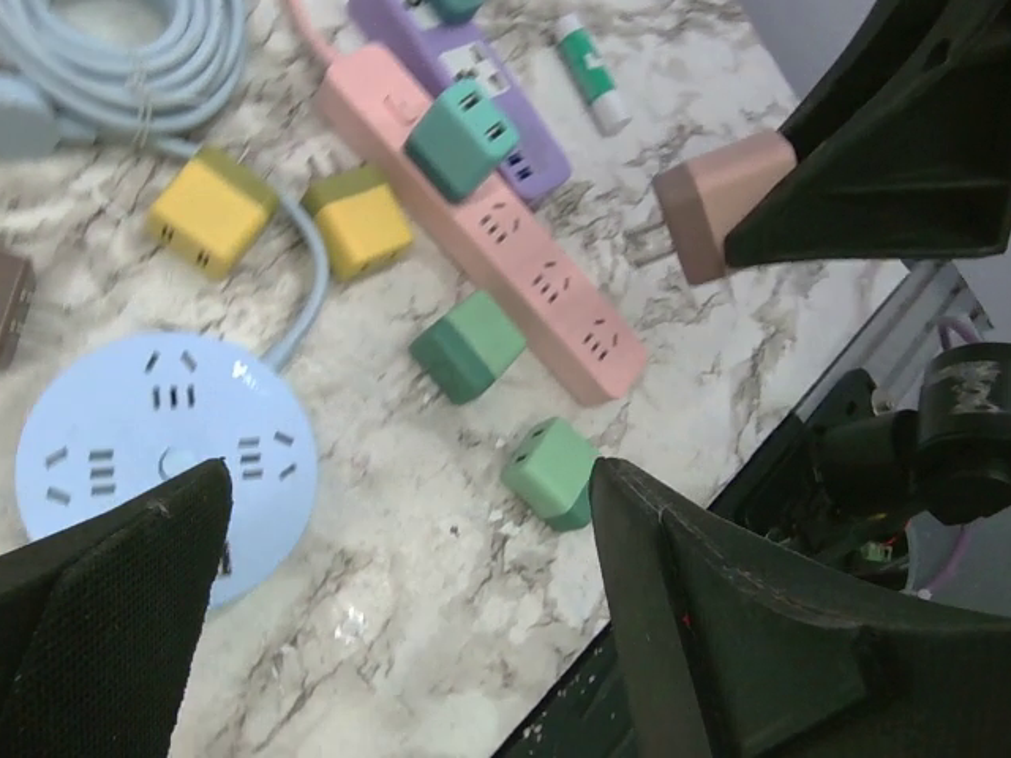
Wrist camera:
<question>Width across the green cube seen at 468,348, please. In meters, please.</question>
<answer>0.048 m.</answer>
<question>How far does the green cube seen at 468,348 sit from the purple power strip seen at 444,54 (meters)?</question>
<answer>0.170 m.</answer>
